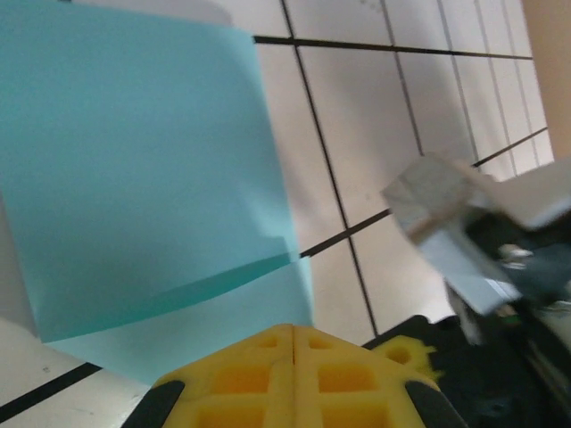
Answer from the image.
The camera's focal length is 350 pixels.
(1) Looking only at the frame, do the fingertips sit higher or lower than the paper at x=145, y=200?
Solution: The fingertips are lower in the frame.
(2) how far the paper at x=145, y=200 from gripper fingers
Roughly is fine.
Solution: About 7 cm from the paper at x=145, y=200.
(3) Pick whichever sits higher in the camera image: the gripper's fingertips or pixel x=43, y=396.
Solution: In the camera image, the gripper's fingertips appear higher than pixel x=43, y=396.
